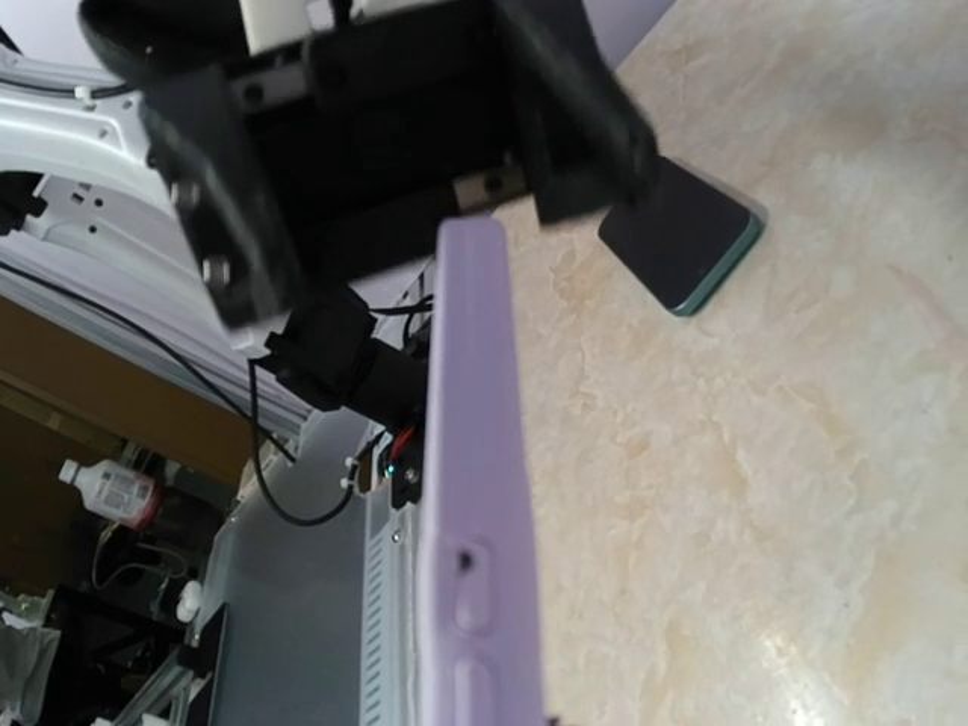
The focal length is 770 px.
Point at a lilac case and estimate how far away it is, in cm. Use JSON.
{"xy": [478, 628], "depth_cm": 6.9}
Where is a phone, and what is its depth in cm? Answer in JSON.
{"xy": [684, 238], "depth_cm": 43.7}
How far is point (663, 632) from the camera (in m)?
0.327
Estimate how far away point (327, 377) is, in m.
0.576
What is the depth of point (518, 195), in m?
0.222
